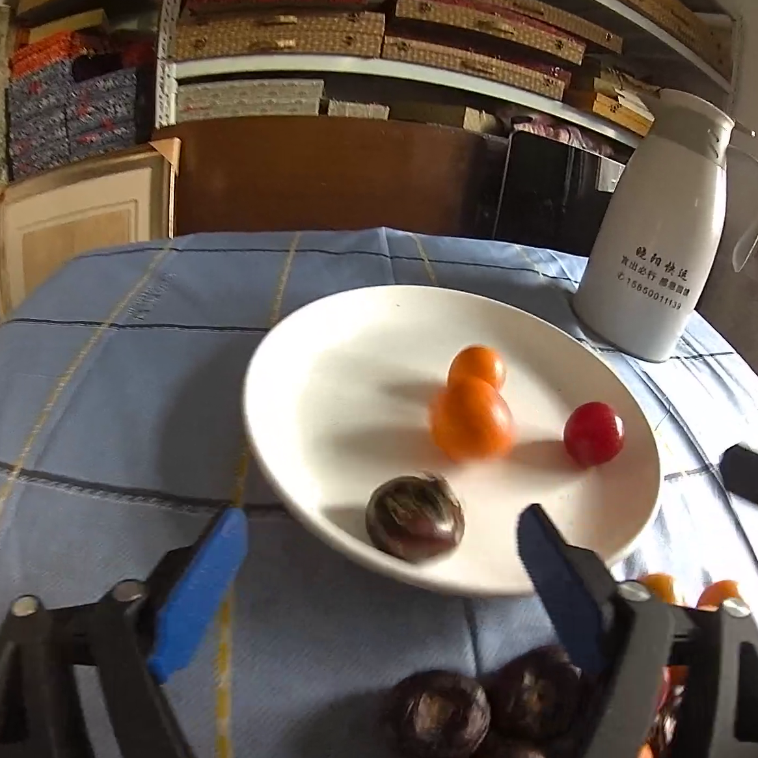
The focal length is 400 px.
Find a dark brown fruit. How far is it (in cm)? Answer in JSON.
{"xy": [416, 521], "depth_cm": 16.1}
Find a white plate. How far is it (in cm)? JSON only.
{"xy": [282, 341], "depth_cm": 24.4}
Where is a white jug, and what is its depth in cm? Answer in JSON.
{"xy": [660, 250], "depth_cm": 29.8}
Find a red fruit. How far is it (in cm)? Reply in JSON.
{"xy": [595, 432], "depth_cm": 20.9}
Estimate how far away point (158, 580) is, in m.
0.069
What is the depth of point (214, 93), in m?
0.739
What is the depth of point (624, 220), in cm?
31.8
